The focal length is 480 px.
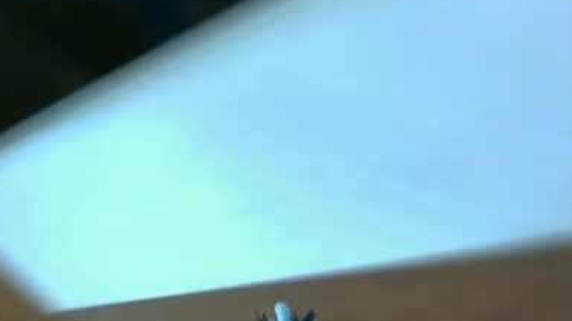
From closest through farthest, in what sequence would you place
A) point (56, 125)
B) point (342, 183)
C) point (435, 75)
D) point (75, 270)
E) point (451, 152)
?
point (435, 75), point (451, 152), point (342, 183), point (56, 125), point (75, 270)

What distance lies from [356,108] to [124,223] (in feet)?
1.308

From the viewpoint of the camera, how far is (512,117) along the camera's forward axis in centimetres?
46.6

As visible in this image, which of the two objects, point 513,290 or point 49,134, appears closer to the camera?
point 513,290

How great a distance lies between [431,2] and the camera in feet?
1.399

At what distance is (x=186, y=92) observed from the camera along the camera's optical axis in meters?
0.540

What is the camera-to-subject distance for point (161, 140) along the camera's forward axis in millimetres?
590

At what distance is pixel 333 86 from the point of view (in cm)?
49.5

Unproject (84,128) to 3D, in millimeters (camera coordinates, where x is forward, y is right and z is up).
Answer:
(609, -259, 40)

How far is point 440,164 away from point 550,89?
0.123 meters

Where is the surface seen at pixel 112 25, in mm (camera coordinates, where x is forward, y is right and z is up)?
(592, -213, 165)

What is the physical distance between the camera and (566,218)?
1.655 feet

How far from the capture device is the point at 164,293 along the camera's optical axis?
0.767 m

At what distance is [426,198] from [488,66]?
0.521 ft

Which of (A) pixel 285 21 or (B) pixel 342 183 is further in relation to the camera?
(B) pixel 342 183

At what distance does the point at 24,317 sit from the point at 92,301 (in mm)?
175

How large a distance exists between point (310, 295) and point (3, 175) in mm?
493

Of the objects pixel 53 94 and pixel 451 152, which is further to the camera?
pixel 53 94

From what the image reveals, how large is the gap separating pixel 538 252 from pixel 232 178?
355 millimetres

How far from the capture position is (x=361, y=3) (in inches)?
17.35

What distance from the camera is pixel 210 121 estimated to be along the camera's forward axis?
55.6cm

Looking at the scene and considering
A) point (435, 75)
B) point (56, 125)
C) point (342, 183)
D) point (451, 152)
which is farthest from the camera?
point (56, 125)

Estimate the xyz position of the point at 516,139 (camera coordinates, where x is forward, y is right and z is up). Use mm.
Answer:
(476, 225, 20)
